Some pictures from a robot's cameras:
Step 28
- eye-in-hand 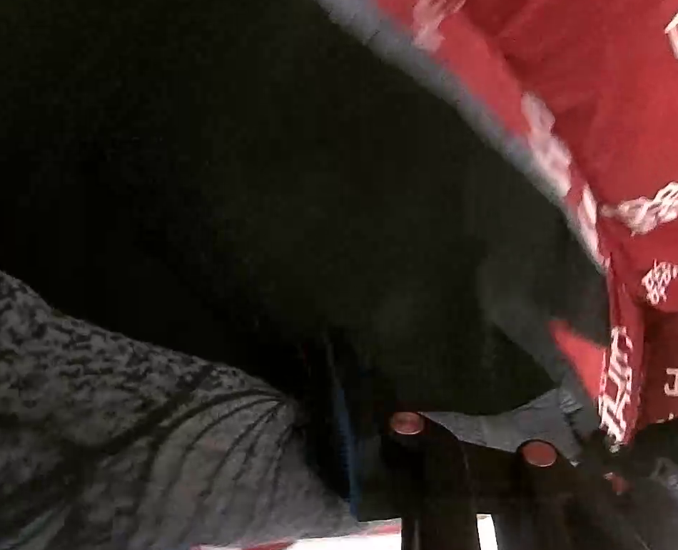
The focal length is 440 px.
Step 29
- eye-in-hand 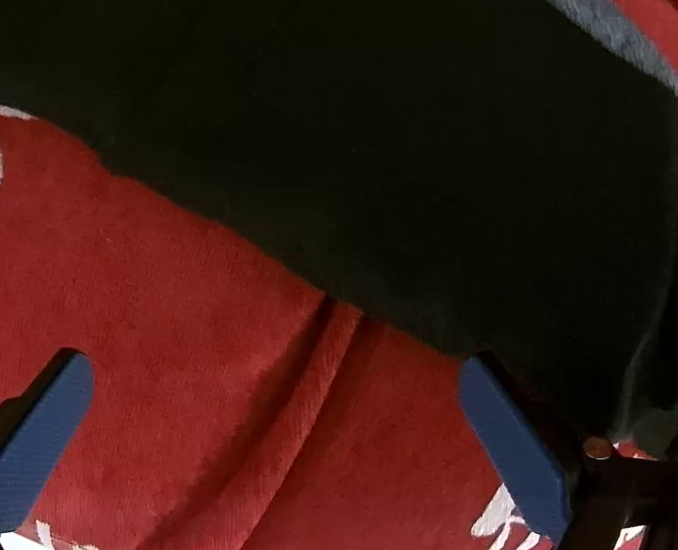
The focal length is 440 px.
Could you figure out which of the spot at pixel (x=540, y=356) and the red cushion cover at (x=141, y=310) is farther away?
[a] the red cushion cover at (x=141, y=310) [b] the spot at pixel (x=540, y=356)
[b]
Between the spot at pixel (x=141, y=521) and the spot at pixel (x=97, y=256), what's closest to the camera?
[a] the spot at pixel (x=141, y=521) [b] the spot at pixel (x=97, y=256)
[b]
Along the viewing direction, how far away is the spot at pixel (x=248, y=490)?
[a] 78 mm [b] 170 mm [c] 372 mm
[b]
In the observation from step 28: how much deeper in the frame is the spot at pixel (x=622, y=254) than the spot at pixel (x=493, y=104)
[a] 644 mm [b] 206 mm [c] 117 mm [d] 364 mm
[d]
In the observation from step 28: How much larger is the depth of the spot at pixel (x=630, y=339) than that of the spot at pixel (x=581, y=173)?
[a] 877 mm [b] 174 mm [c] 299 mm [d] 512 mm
[c]
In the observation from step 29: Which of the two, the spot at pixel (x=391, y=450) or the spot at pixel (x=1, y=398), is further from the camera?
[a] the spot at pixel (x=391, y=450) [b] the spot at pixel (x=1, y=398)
[a]
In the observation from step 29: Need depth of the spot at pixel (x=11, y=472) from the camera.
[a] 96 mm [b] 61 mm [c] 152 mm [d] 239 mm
[b]
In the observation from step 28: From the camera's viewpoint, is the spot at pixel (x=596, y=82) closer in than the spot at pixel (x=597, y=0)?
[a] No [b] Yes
[a]
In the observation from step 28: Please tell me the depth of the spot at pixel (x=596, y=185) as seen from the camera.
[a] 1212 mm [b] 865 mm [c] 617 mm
[c]
